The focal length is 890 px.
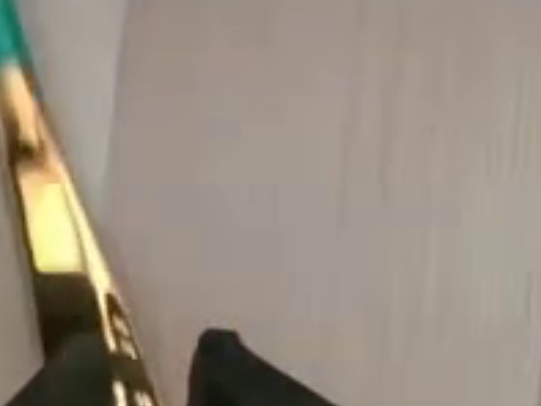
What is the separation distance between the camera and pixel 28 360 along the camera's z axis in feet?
0.512

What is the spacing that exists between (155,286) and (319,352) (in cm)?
3.5

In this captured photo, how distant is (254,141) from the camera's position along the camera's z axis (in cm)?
17.5

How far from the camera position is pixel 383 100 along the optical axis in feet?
0.610

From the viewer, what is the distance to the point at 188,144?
170mm

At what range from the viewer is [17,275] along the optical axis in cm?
15.6

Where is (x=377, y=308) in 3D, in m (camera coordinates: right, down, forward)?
(0.020, 0.021, 0.183)

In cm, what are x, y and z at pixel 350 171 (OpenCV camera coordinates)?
(1.4, -0.6, 18.2)

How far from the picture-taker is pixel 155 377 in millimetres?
165

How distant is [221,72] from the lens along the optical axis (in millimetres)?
173

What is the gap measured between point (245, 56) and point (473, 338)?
0.240 ft

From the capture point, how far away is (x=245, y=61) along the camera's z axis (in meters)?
0.175

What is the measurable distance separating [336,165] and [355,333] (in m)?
0.033

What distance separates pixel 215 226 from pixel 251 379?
8.2cm

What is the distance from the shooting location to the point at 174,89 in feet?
0.556

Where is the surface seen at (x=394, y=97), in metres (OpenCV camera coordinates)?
(0.023, -0.021, 0.187)

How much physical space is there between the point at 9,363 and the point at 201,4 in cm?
7.7
